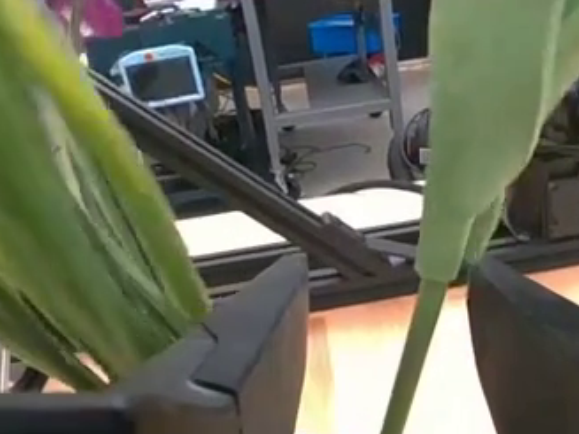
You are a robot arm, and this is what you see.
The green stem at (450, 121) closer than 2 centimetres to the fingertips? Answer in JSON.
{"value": false}
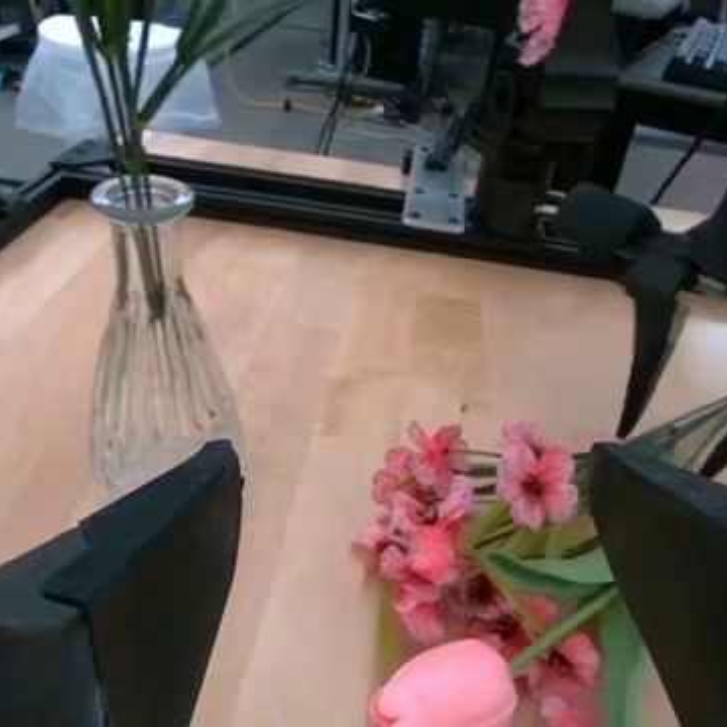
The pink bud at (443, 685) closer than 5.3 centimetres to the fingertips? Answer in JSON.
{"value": false}
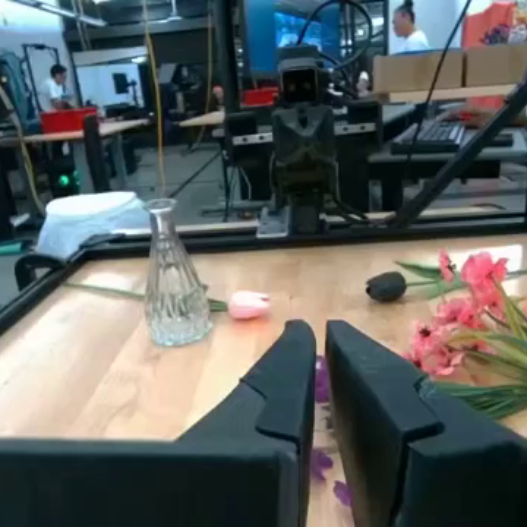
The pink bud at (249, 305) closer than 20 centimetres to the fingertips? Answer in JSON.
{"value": false}
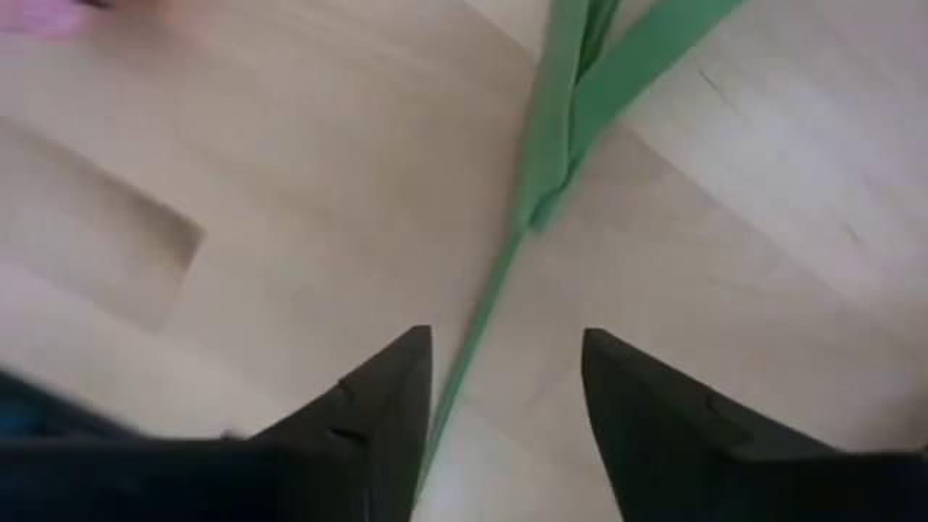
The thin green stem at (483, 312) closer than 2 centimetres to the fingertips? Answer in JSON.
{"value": false}
